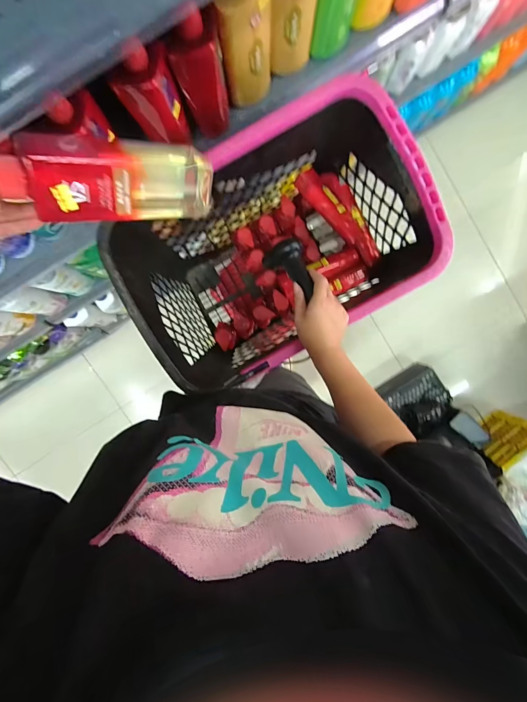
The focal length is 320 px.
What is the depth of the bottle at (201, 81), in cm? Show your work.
Edge pixels: (189, 13), (213, 138)
Physical span ≈ 21.0 cm
Span in pixels = √((213 − 189)² + (138 − 13)²) = 127 px
Depth = focal length × physical span ÷ span in pixels = 320 × 21.0 ÷ 127 = 52.9 cm
